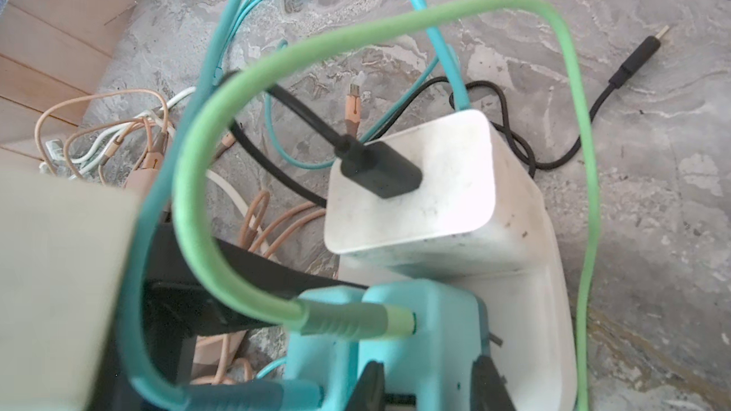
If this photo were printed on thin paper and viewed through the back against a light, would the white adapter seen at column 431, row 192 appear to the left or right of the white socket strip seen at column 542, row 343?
right
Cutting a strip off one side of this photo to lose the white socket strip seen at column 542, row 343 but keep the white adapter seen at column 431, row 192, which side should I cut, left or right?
right
